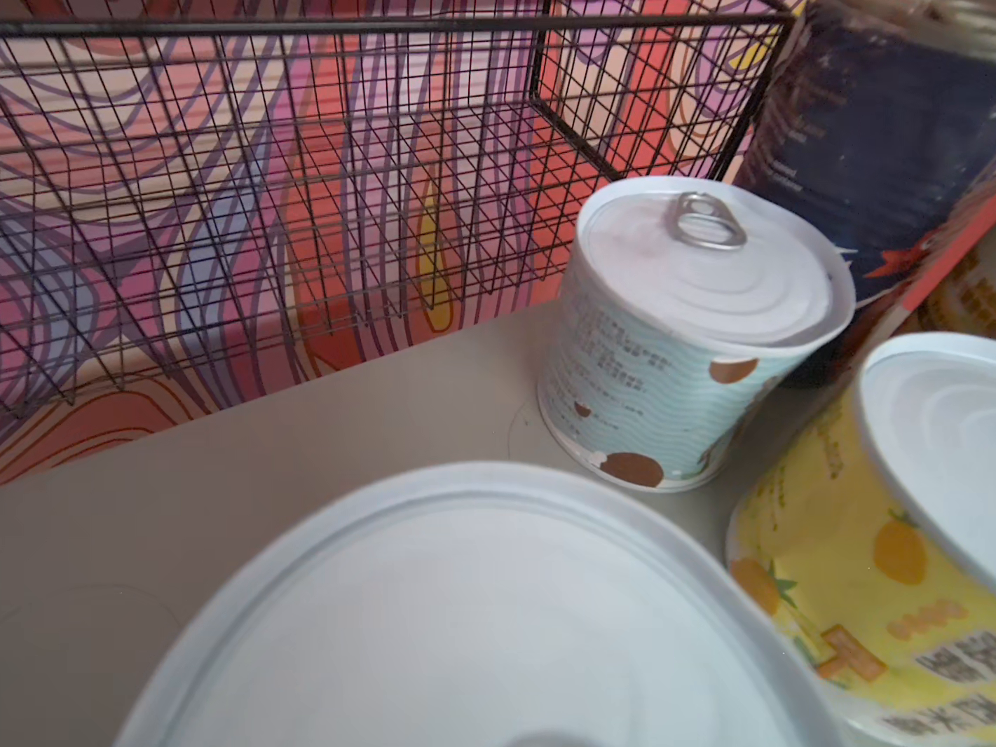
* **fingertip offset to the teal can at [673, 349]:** Right by 49 mm, up by 49 mm and forward by 47 mm
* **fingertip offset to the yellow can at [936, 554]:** Right by 83 mm, up by 28 mm and forward by 2 mm
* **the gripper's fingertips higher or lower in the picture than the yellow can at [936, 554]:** Lower
